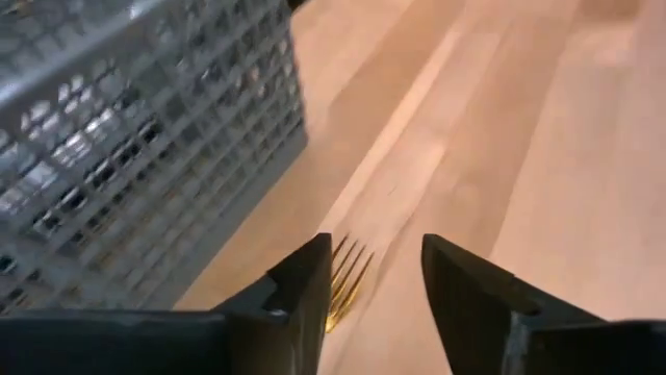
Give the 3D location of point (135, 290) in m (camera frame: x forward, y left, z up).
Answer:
(0.148, 0.089, -0.044)

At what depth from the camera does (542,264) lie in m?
0.178

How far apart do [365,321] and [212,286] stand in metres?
0.084

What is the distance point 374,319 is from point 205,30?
0.148 metres

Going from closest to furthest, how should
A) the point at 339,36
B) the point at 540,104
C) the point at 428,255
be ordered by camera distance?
1. the point at 428,255
2. the point at 540,104
3. the point at 339,36

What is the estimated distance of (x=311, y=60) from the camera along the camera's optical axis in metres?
0.280

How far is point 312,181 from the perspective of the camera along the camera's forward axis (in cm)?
21.5

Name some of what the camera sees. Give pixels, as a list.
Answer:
- wire basket (124, 135)

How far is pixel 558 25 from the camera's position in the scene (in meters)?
0.287

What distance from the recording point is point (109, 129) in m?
0.108

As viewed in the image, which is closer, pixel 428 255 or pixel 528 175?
pixel 428 255

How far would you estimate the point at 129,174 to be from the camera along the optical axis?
120 mm

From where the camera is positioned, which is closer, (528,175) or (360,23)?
(528,175)

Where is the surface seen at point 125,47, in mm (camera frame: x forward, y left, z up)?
(100, 63, 43)

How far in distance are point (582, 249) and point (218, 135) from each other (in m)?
0.198

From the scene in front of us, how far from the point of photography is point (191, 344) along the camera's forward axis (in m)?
0.035

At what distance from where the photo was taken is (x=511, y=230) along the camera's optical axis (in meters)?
0.190

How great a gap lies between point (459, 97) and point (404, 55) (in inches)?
2.45
